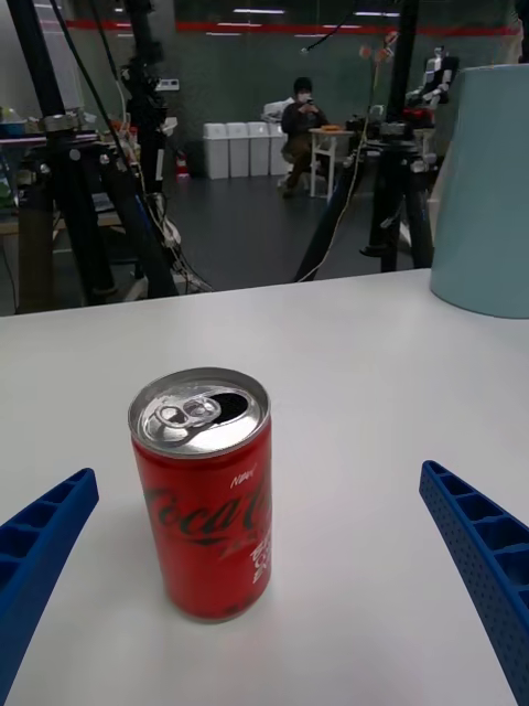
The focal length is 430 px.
**What's the range from the camera to the spot at pixel column 352, row 288 (mm)? Answer in JSON.**
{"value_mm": 527}

**Give me the range from the camera to the spot at pixel column 430, row 338. In mm, please. Answer in JSON.**
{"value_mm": 415}

**between the spot at pixel column 234, row 102 and the spot at pixel column 422, row 371 which is further from camera
Answer in JSON.**
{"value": "spot at pixel column 234, row 102"}

**Please tell me the depth of the spot at pixel column 496, row 28 as seen from the camera. In mm, please. Answer in JSON.**
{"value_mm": 6300}

**How far does the spot at pixel column 430, row 338 sit from the spot at pixel column 234, row 102 (mm)? Answer in JSON.**
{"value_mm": 6871}

**What distance separates the spot at pixel column 213, row 79 from the spot at pixel column 496, row 28 (mm)? Answer in JSON.**
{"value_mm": 4241}

